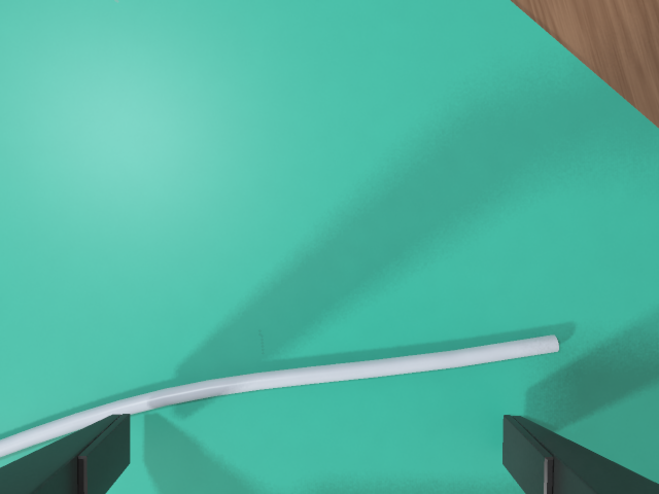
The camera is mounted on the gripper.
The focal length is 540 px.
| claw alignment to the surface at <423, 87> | 31 millimeters to the right, 100 millimeters up. |
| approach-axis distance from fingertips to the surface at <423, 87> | 10 millimeters. |
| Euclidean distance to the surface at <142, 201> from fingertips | 86 millimeters. |
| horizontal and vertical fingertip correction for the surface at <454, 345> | 40 millimeters to the right, 25 millimeters up. |
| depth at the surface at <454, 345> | 159 millimeters. |
